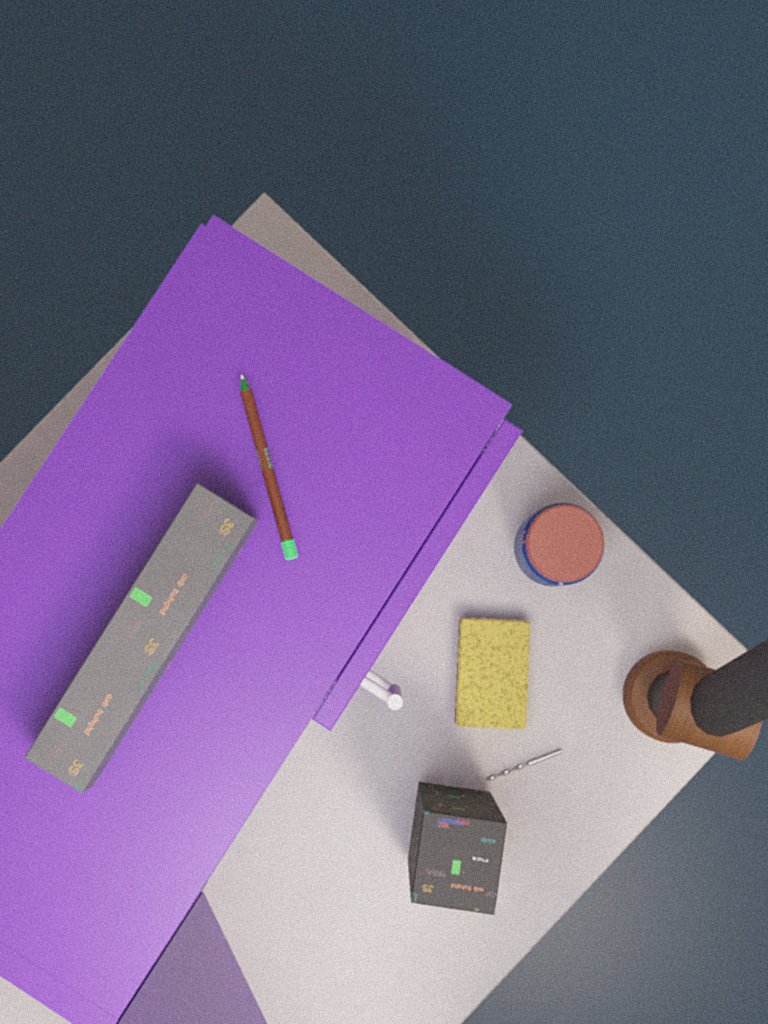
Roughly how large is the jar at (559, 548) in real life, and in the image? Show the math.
Real size ≈ 7.1 cm
Opposite edges: (559, 503), (559, 585)
Size in the image = 585 - 503 = 82 px
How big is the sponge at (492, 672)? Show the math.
Real size ≈ 9.8 cm
Opposite edges: (490, 727), (495, 619)
Size in the image = √((495 - 490)² + (727 - 619)²) = 108 px
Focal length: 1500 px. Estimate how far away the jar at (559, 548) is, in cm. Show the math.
Depth = focal length · real size / size in the image = 1500 · 7.1 / 82 = 129.9 cm
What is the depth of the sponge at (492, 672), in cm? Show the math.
Depth = focal length · real size / size in the image = 1500 · 9.8 / 108 = 136.1 cm
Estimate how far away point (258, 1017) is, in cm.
134.8
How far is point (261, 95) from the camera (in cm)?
234.1
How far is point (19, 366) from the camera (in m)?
2.315
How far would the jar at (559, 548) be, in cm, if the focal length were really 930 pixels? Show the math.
Depth = focal length · real size / size in the image = 930 · 7.1 / 82 = 80.5 cm
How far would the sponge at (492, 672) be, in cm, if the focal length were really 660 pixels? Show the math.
Depth = focal length · real size / size in the image = 660 · 9.8 / 108 = 59.9 cm
